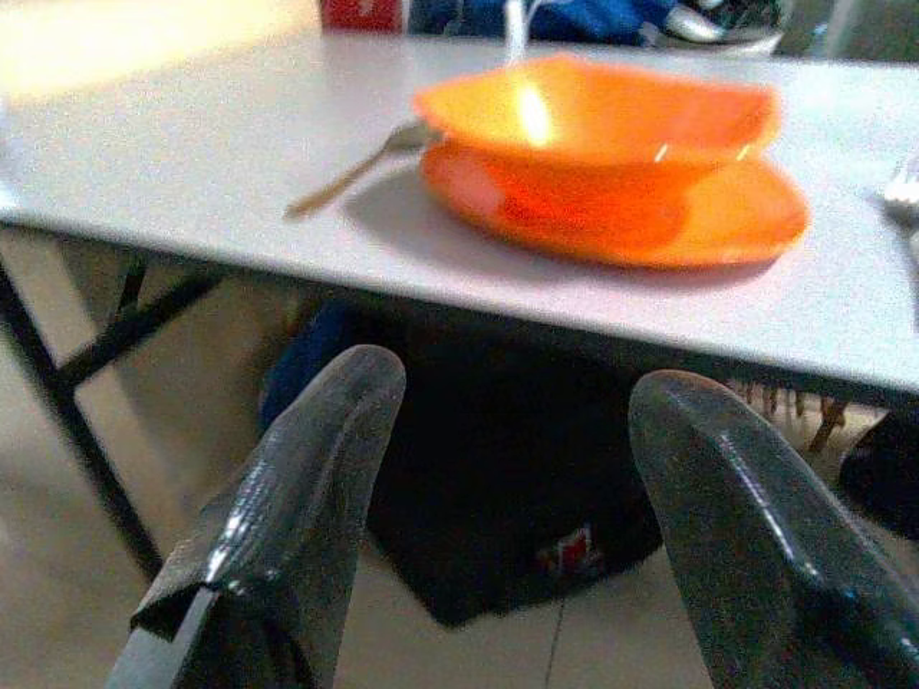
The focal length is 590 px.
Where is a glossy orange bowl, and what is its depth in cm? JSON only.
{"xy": [563, 108], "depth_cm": 37.9}
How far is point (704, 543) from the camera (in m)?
0.077
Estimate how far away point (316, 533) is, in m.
0.064
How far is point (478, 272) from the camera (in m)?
0.291
